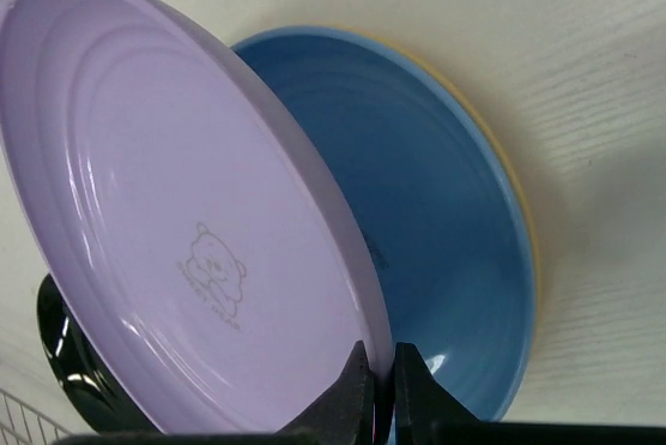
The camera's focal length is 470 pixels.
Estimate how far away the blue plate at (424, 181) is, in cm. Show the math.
Physical size ~ 15.2 cm
Opposite edges: (324, 28), (520, 381)
Size in the image = sqrt((520 - 324)**2 + (381 - 28)**2) = 404 px
Distance = focal length * physical size / size in the image = 470 * 15.2 / 404 = 17.7 cm
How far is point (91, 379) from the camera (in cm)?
36.1
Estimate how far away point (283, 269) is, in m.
0.158
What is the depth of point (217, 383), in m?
0.211
